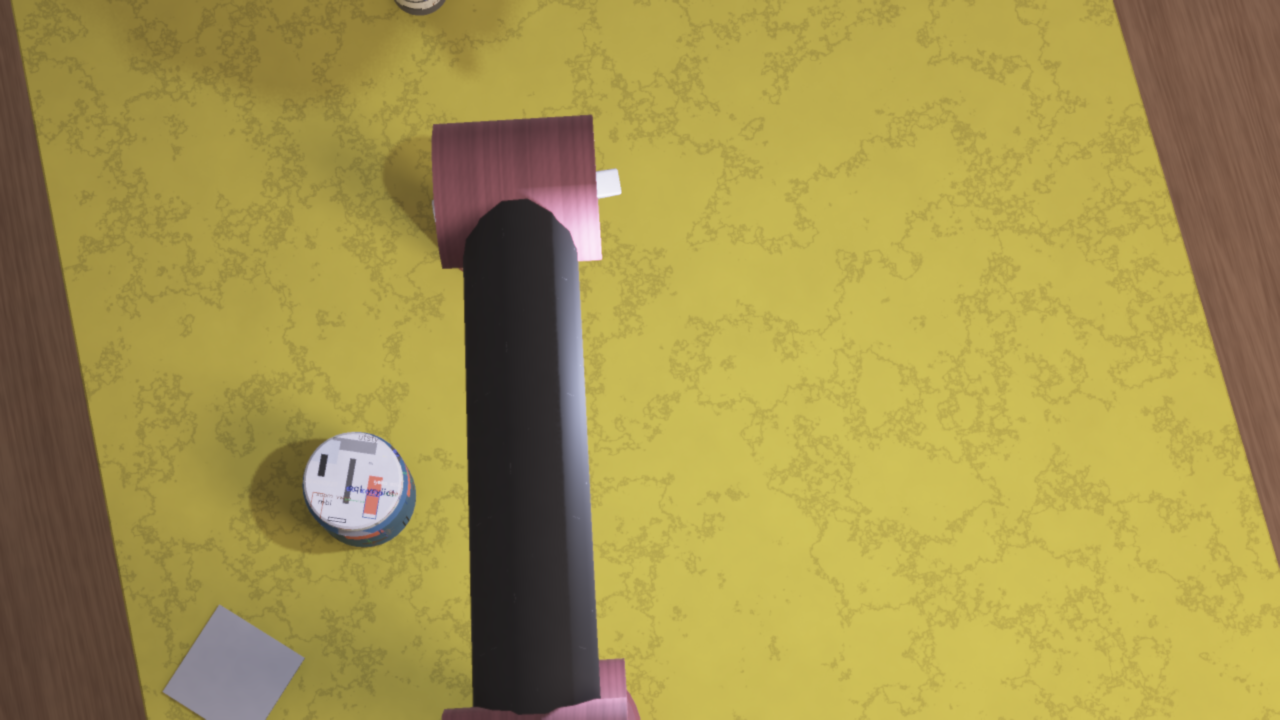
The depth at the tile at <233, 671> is 1.92 meters.
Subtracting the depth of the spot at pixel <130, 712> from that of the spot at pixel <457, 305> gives -0.62 meters.
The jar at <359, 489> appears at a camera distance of 1.86 meters.
